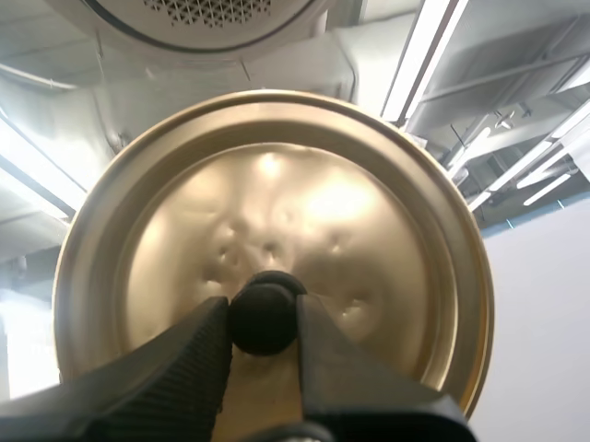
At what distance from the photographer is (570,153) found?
9.904ft

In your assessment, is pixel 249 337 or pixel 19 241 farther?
pixel 19 241

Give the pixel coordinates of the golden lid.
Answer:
(359, 221)

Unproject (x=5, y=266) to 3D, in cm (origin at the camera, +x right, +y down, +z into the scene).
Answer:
(-240.3, 37.9, 288.4)

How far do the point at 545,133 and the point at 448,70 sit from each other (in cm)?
161.3

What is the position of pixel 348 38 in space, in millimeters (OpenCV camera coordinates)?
(265, -1022, 1998)

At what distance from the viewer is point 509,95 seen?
2535 mm

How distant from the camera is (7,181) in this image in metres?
1.695

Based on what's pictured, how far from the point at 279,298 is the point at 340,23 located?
7.510ft

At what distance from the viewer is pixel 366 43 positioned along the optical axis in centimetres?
200.1

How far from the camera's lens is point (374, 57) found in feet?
6.480

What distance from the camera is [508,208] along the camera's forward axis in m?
4.139

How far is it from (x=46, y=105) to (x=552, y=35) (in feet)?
9.382

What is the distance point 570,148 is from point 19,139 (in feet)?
12.325

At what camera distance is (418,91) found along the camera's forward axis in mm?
1881

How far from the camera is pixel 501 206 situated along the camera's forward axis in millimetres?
4111

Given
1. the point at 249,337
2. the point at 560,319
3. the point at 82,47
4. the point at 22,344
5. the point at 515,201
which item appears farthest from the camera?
the point at 515,201

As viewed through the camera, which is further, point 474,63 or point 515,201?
point 515,201
